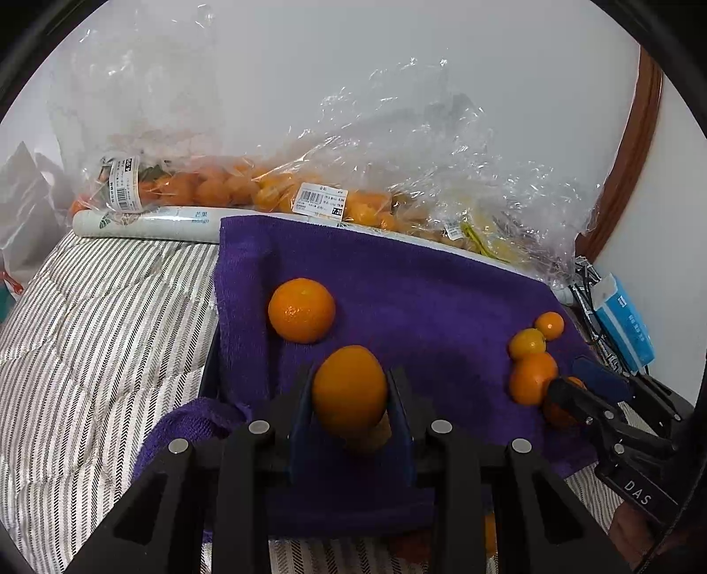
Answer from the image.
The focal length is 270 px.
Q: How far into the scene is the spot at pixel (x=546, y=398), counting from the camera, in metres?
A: 0.149 metres
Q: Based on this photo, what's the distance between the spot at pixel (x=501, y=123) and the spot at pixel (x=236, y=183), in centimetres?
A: 38.9 centimetres
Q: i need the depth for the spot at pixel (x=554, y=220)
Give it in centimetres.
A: 29.6 centimetres
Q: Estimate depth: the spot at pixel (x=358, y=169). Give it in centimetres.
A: 28.8 centimetres
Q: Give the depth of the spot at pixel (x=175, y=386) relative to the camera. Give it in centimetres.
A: 13.1 centimetres
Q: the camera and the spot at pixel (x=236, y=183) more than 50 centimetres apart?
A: no
